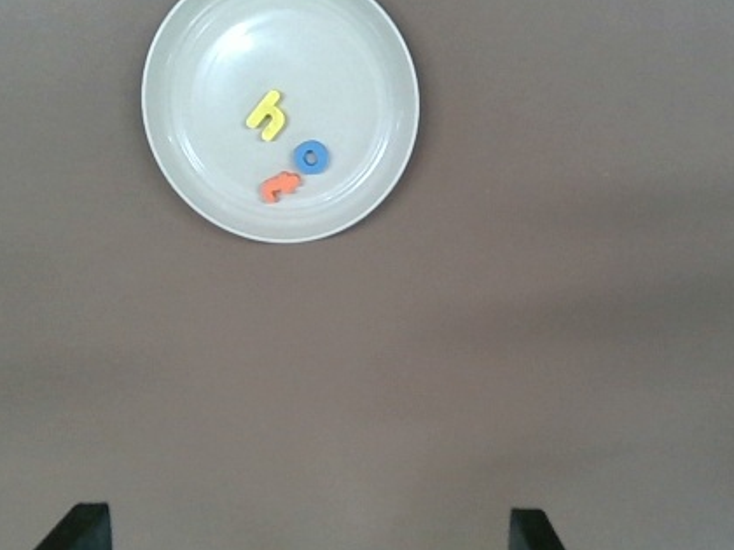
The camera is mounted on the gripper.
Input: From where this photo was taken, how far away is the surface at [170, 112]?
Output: approximately 49.3 centimetres
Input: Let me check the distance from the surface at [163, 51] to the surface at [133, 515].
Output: approximately 41.5 centimetres
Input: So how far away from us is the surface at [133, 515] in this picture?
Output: approximately 62.1 centimetres
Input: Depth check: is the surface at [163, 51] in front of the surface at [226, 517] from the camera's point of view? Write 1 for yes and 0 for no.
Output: 1
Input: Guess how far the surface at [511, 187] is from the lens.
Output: approximately 53.2 centimetres
